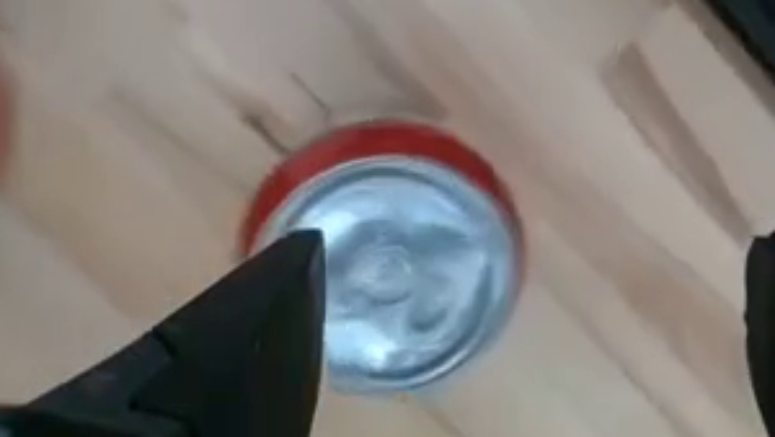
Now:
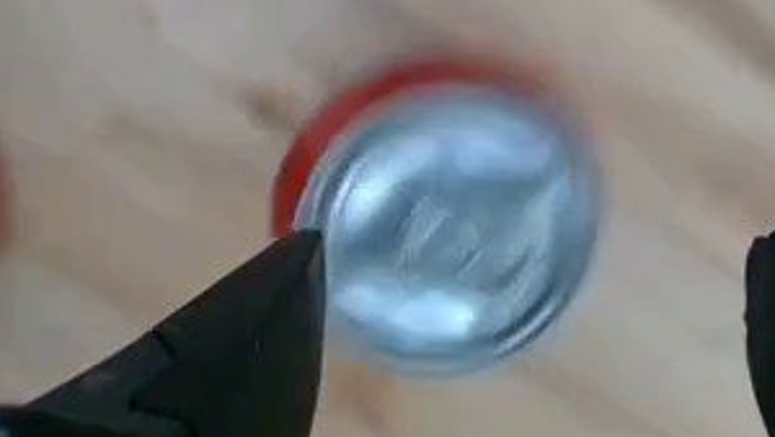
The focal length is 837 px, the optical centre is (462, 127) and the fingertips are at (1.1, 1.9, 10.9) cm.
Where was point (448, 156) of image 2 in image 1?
[403, 211]
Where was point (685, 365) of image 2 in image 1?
[559, 434]
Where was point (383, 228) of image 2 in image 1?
[335, 256]
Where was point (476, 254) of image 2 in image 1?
[407, 298]
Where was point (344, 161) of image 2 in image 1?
[317, 192]
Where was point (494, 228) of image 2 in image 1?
[427, 280]
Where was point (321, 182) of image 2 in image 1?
[293, 201]
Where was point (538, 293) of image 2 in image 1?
[452, 342]
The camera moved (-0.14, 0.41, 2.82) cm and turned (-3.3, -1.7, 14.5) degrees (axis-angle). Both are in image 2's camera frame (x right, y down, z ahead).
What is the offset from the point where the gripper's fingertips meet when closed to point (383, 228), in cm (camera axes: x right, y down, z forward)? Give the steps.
Match in image 1: (335, 256)
Lens distortion: small
Without the rotation = (335, 256) rotated by (3.3, 1.7, -14.5) degrees = (391, 231)
Disparity in x = 391 − 383 = 8 px, too small to triangulate
Depth ≈ 15.5 cm
Right of the camera = (x − centre x) × depth / focal length = (383 − 462) × 15.5 / 837 = -1.5 cm
Down from the camera = (y − centre y) × depth / focal length = (228 − 127) × 15.5 / 837 = 1.9 cm
Offset = (right, down, depth) − fingertips = (-1.5, 1.9, 15.5) − (1.1, 1.9, 10.9) = (-2.6, 0.0, 4.6) cm
Is that point where the fingertips would close? no
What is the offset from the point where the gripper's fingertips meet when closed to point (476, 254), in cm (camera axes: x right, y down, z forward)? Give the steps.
Match in image 1: (407, 298)
Lens distortion: small
Without the rotation = (407, 298) rotated by (3.3, 1.7, -14.5) degrees = (470, 254)
Disparity in x = 470 − 476 = -6 px, too small to triangulate
Depth ≈ 15.8 cm
Right of the camera = (x − centre x) × depth / focal length = (476 − 462) × 15.8 / 837 = 0.3 cm
Down from the camera = (y − centre y) × depth / focal length = (254 − 127) × 15.8 / 837 = 2.4 cm
Offset = (right, down, depth) − fingertips = (0.3, 2.4, 15.8) − (1.1, 1.9, 10.9) = (-0.8, 0.5, 4.9) cm
Is that point where the fingertips would close? no
